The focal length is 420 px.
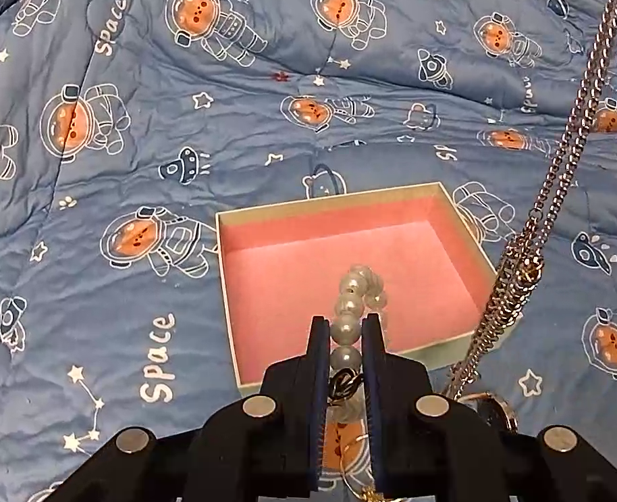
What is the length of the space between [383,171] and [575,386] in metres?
0.27

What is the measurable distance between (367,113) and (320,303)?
294mm

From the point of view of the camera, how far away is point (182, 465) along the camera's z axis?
0.07 m

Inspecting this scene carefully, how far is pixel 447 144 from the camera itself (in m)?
0.45

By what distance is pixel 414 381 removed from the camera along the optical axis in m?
0.09

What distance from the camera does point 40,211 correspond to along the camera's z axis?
0.38 metres

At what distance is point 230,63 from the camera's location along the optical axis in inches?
18.55

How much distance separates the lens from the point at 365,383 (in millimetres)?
97

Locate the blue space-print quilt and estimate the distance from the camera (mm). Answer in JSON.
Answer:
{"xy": [282, 90], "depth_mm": 510}

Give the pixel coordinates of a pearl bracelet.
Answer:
(360,296)

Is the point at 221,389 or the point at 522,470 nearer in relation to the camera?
the point at 522,470

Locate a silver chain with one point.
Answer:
(572, 137)

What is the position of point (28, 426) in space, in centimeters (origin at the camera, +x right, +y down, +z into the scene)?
(-21.5, 13.6, 24.0)

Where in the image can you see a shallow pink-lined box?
[347,257]

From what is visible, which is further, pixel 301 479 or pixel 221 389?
pixel 221 389

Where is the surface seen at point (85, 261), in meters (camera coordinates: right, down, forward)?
(-0.207, 0.013, 0.344)

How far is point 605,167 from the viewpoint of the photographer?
442mm

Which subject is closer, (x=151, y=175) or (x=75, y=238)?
(x=75, y=238)

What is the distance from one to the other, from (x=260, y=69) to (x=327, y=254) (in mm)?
279

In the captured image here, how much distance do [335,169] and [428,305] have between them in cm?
16.4

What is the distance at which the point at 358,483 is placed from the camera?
0.24m
